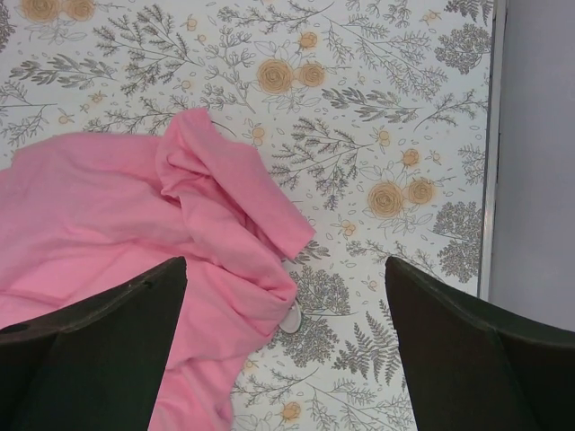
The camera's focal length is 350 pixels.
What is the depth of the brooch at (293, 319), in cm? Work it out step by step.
True size ≈ 3.0 cm
Opposite edges: (285, 332), (300, 309)
Size in the image = √((300 - 285)² + (332 - 309)²) = 27 px
Depth = focal length · true size / size in the image = 350 · 3.0 / 27 = 38.9 cm
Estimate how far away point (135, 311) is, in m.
0.101
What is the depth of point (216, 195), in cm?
34.7
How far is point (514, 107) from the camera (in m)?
0.409
